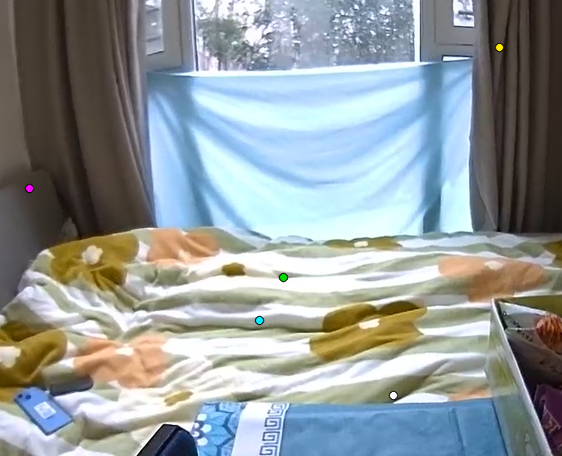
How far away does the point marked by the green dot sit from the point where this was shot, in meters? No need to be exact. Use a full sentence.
The point marked by the green dot lies at roughly 1.2 m from the camera.

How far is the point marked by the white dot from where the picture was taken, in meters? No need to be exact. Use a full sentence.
In this image, the depth of the point marked by the white dot is roughly 0.8 m.

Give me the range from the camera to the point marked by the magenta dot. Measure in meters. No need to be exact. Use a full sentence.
The range from the camera to the point marked by the magenta dot is 1.5 m.

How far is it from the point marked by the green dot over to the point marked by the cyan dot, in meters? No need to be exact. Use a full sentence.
The point marked by the green dot and the point marked by the cyan dot are 0.2 m apart.

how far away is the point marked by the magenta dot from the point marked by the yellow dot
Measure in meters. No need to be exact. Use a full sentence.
The estimated distance from the point marked by the magenta dot to the point marked by the yellow dot is 1.6 m.

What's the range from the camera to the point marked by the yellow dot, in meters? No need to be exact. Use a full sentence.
In camera coordinates, the point marked by the yellow dot has a depth of 1.2 m.

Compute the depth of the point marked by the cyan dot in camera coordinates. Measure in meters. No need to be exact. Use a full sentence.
The point marked by the cyan dot appears at a camera distance of 1.1 m.

